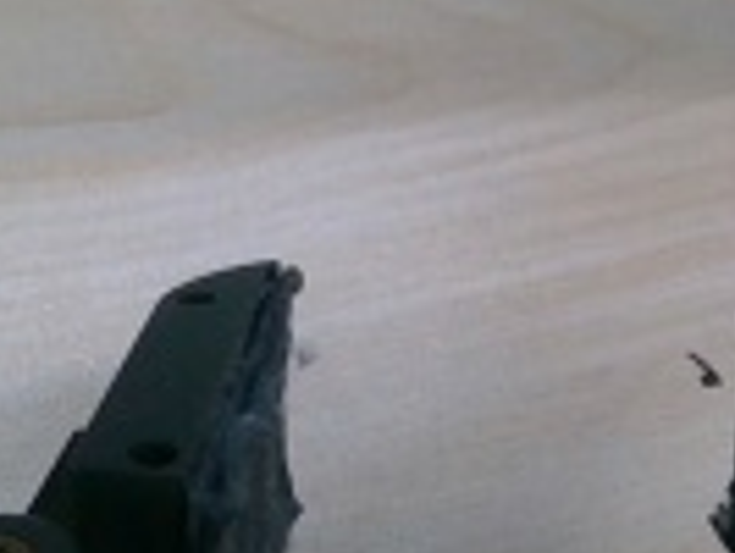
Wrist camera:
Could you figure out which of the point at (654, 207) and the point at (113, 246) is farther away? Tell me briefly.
Farther: the point at (654, 207)
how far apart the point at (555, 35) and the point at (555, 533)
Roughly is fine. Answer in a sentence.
They're about 8cm apart.
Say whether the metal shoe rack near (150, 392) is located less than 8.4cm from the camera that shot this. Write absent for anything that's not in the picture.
absent
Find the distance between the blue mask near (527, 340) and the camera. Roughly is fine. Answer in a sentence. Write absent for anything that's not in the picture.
absent
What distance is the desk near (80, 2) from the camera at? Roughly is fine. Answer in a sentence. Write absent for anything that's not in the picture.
I'd say 15cm.
